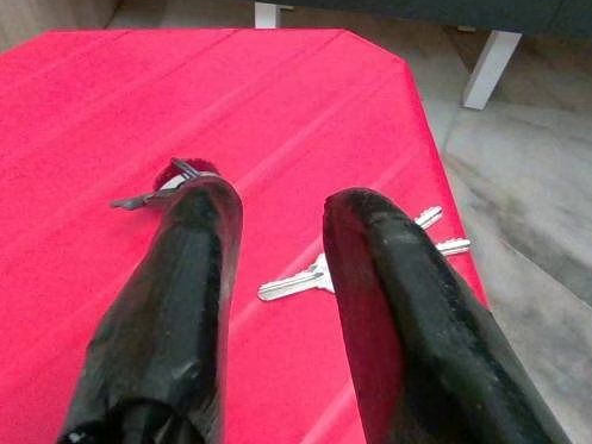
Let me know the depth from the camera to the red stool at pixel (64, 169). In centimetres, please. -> ~24.6 cm
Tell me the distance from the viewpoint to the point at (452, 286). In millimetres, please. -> ~65 mm
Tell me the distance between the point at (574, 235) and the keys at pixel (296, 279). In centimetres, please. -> ~70.7 cm
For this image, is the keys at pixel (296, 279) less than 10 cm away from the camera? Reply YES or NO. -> NO
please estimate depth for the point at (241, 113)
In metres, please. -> ~0.279 m
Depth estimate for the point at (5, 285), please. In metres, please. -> ~0.200 m
